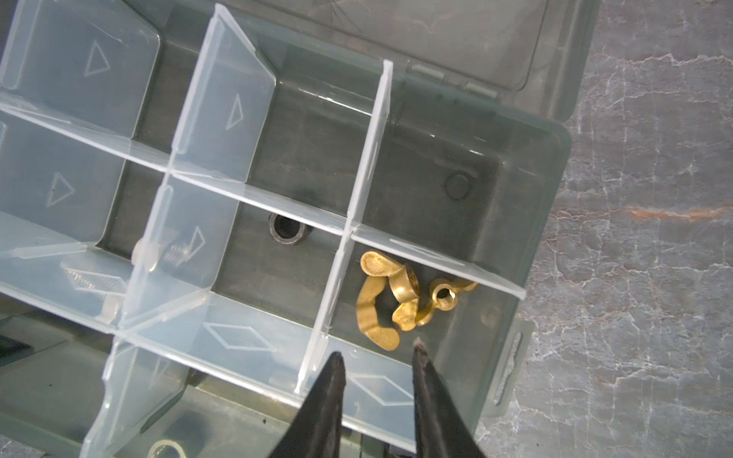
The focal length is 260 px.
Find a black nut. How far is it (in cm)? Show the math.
Location: (283, 229)
Edges: (269, 224), (304, 237)
Span in the image = √((304 − 269)² + (237 − 224)²) = 37 px
True span ≈ 2.1 cm
Distance from the camera = focal length × true span ÷ span in the image = 260 × 2.1 ÷ 37 = 14.8 cm
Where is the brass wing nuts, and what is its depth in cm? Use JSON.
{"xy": [405, 287], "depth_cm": 14.1}
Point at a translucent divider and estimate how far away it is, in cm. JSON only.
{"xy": [321, 320], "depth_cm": 9.9}
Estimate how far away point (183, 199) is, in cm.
11.0
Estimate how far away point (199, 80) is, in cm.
9.9
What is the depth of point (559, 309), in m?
0.154
